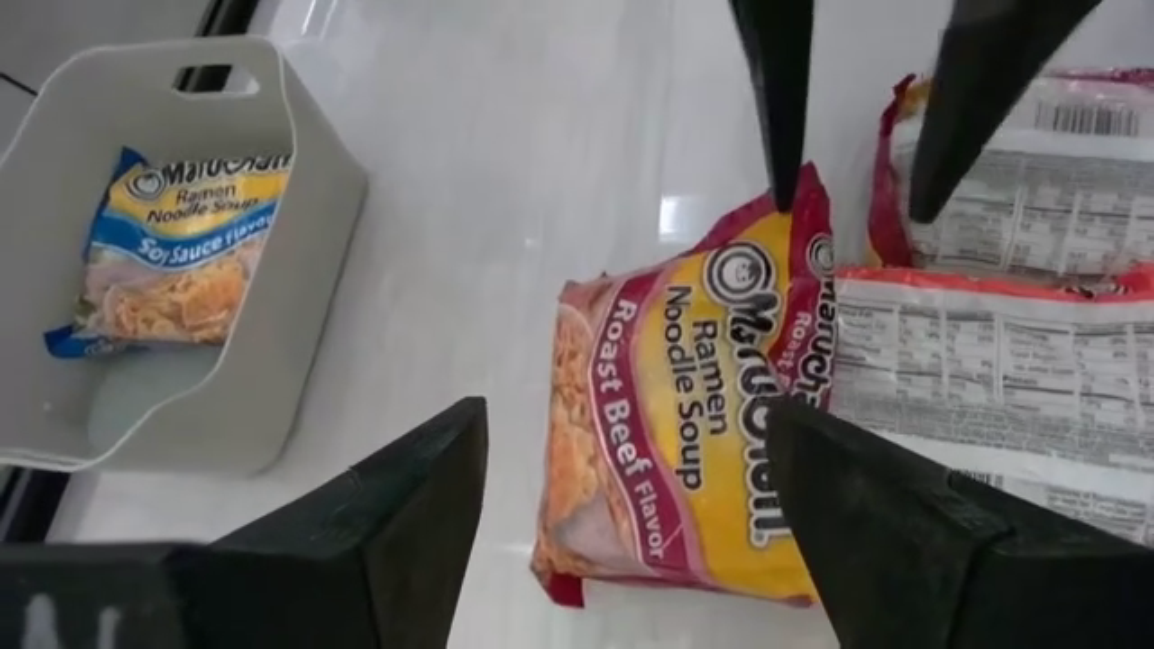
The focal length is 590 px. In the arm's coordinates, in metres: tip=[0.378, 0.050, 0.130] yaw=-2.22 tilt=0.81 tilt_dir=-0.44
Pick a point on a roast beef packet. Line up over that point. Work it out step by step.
Roast beef packet: pixel (686, 433)
Spot straight below the gripper: (670, 497)
Gap right in the image ≈ 0.007 m
Gap up in the image ≈ 0.019 m
Image right, in the arm's axes = (cos(yaw), sin(yaw)) = (cos(-2.22), sin(-2.22)) = (-0.605, -0.797)
Image up, in the arm's axes = (-sin(yaw), cos(yaw)) = (0.797, -0.605)
Move = gap right × image right + gap up × image up = 0.007 × (-0.605, -0.797) + 0.019 × (0.797, -0.605) = (0.011, -0.017) m
Target = tip + move = (0.378, 0.050) + (0.011, -0.017) = (0.389, 0.033) m
Distance to move = √(0.011² + (-0.017)²) = 0.02025 m
Already lined up (within 0.02 m)? 0.02025 ≥ 0.02, so no
